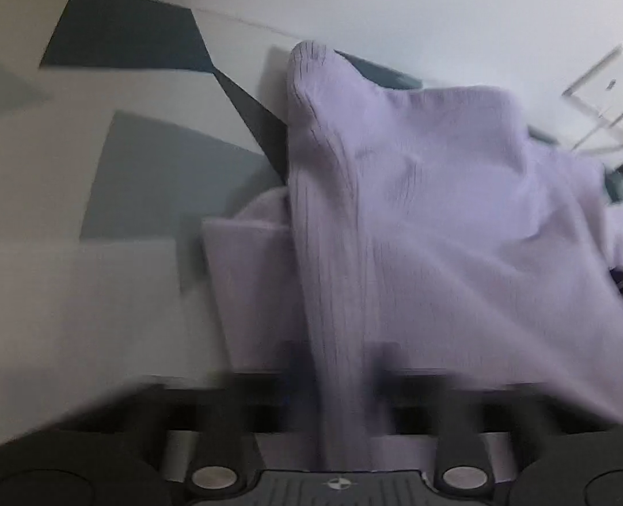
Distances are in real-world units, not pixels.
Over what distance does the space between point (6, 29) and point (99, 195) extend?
0.449 feet

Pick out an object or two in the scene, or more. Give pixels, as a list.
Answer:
- lilac ribbed garment (428,215)

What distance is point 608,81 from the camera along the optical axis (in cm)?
38.8

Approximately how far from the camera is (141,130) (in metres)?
0.214

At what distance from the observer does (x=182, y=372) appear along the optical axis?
171 mm

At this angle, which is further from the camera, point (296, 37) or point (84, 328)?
point (296, 37)

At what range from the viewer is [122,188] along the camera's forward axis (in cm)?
19.6

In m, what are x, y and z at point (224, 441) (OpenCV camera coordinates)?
(-0.016, 0.034, 0.072)

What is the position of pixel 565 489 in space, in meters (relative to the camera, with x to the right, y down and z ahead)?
(0.039, 0.037, 0.051)

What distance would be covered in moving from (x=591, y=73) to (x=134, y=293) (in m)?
0.491

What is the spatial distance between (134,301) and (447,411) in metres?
0.142

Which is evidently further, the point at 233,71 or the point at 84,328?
the point at 233,71

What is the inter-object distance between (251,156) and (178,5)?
0.139 meters

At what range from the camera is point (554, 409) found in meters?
0.077

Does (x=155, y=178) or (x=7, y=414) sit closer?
(x=7, y=414)

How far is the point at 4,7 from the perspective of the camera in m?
0.184

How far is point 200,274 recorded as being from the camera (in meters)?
0.194

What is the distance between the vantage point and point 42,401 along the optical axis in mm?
139
